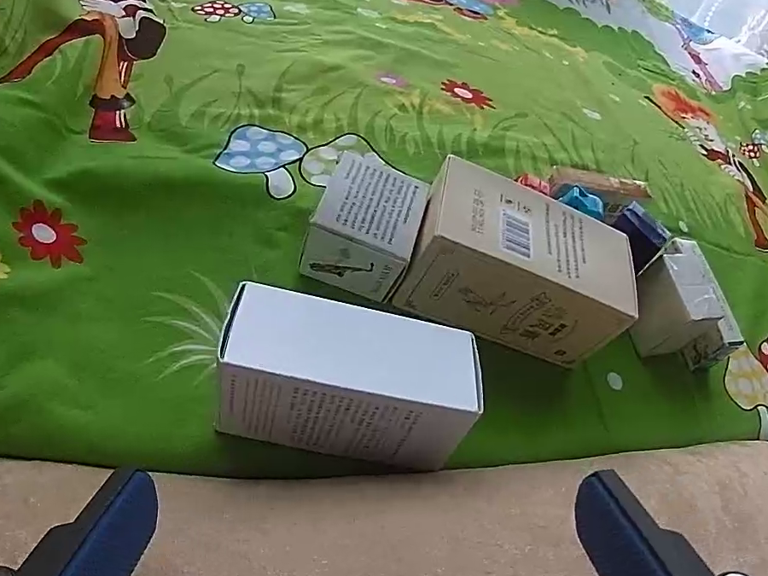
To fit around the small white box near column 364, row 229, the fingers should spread 40 millimetres.
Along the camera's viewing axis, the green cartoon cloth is 198 millimetres out.
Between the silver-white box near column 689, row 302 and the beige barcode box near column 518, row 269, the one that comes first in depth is the beige barcode box.
